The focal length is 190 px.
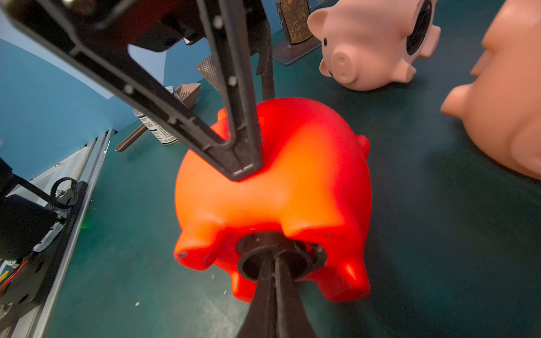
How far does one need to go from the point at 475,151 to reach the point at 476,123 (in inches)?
1.56

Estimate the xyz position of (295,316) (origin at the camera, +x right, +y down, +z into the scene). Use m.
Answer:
(0.008, 0.048, 0.062)

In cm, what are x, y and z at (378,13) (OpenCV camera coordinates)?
(10.3, -12.8, 17.9)

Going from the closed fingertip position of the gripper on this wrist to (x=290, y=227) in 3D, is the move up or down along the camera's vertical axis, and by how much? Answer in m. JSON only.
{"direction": "up", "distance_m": 0.026}

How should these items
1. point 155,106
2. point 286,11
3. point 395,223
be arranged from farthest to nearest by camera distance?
1. point 286,11
2. point 395,223
3. point 155,106

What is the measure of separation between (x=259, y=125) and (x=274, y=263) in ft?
0.202

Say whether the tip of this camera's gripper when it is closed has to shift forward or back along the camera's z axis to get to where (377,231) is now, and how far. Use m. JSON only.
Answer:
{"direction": "forward", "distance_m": 0.042}

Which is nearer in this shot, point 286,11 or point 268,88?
point 268,88

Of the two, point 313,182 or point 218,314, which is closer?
point 313,182

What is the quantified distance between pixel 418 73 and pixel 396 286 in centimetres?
22.8

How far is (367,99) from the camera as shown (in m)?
0.231

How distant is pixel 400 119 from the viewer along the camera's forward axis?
19.4 cm

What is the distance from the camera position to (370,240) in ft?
0.441

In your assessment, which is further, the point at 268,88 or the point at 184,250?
the point at 268,88

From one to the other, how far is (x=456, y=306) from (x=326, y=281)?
0.071 meters

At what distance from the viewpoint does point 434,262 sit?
0.116 metres

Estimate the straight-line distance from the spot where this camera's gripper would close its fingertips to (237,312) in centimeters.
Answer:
6.9

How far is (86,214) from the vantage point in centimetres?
28.6

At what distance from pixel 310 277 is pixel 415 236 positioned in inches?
3.17

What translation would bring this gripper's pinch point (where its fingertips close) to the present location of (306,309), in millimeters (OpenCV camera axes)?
(23, 40, 27)

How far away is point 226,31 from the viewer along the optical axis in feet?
0.205

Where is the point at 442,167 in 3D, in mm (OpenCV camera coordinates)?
(136, 7, 150)

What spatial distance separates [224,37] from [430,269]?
0.159 meters

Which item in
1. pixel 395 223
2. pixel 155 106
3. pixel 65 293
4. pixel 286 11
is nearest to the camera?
pixel 155 106

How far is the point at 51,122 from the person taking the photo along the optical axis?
1.521ft

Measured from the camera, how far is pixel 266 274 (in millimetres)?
82

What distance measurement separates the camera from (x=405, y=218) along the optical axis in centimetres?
13.6
